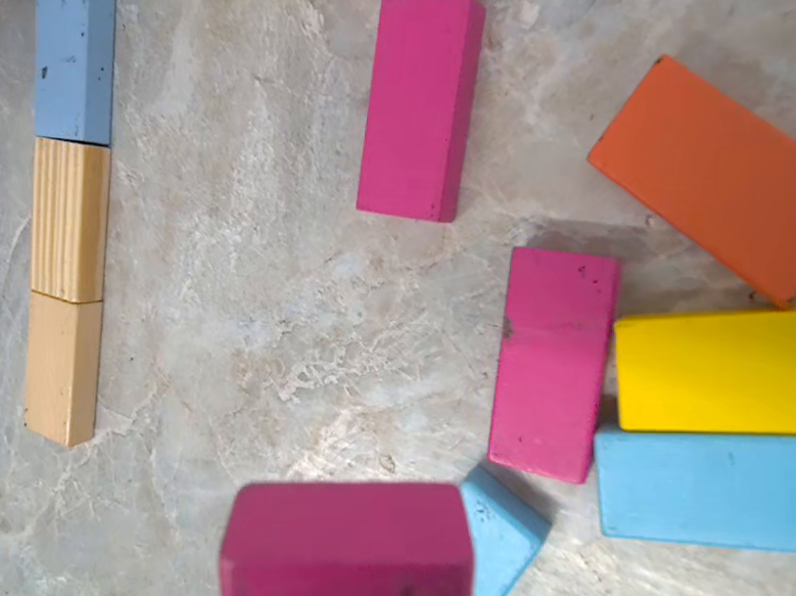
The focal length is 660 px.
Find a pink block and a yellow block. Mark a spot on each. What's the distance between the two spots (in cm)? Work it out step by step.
Pink block: pixel (558, 305), depth ≈ 18.6 cm
Yellow block: pixel (741, 370), depth ≈ 16.8 cm
Gap across the image ≈ 4.5 cm
Depth gap = 18.6 - 16.8 = 1.8 cm
Straight-line distance = √(gap across the image² + depth gap²) = √(4.5² + 1.8²) = 4.8 cm
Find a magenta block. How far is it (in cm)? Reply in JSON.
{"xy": [343, 558], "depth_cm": 7.0}
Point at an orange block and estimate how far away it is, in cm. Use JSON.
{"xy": [709, 166], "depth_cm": 16.6}
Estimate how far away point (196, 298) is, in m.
0.260
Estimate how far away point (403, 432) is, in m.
0.226
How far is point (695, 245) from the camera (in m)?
0.183
